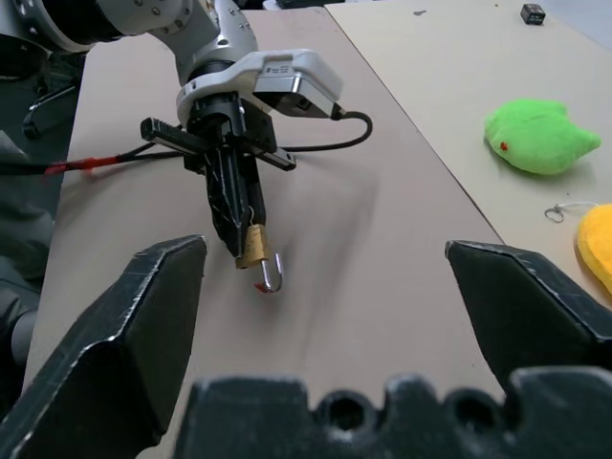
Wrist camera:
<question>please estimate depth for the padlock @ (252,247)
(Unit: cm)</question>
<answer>About 23.0 cm from the camera.</answer>
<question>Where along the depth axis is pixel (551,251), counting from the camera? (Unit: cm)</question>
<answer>The camera is 31.0 cm from pixel (551,251).</answer>
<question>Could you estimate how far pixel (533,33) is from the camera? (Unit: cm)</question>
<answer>Looks like 57.0 cm.</answer>
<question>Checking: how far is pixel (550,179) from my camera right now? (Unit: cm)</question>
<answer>It's 36.4 cm away.</answer>
